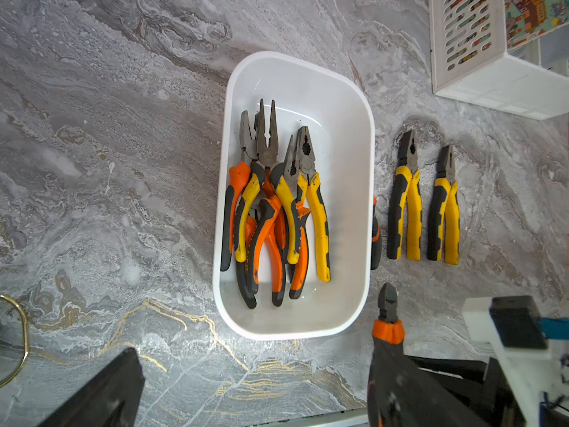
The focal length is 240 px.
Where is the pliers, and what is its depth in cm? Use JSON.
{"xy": [444, 206], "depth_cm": 36.1}
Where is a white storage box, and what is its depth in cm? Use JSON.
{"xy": [321, 101], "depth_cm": 27.2}
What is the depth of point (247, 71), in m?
0.217
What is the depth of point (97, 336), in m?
0.221
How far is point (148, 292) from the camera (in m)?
0.236
